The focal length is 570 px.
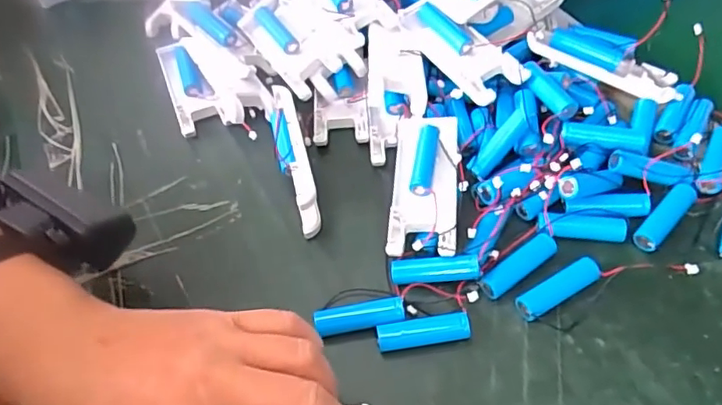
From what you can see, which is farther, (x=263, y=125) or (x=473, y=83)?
(x=263, y=125)

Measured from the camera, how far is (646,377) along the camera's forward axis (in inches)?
11.62

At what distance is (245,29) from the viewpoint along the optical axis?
44.9 cm

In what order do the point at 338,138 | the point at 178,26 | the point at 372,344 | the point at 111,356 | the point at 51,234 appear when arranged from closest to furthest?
1. the point at 111,356
2. the point at 51,234
3. the point at 372,344
4. the point at 338,138
5. the point at 178,26

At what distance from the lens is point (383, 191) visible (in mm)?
377

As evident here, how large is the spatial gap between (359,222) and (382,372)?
0.098 metres

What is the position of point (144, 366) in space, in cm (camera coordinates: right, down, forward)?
(-8.9, 6.7, 23.2)

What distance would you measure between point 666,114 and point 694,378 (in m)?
0.178

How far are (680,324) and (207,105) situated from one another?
342 mm

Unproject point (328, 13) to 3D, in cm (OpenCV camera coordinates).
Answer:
(-2.4, -13.9, 41.4)

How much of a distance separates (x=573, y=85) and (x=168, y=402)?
0.321m

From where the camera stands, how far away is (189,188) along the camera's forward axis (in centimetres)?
38.9

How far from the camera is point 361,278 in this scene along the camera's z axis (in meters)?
0.339

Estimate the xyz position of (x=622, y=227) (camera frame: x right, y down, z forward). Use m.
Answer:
(0.156, 0.015, 0.336)

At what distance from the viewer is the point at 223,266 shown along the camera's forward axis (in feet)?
1.157

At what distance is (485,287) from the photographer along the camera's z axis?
32.1cm

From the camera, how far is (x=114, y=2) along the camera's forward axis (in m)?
0.530

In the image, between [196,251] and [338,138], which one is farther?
[338,138]

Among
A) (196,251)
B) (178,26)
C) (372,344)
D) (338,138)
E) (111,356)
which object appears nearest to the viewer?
(111,356)

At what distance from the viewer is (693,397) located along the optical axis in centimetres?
28.7

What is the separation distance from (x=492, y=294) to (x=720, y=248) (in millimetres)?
135

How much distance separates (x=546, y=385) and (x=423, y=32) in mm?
258

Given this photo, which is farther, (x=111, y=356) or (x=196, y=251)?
(x=196, y=251)
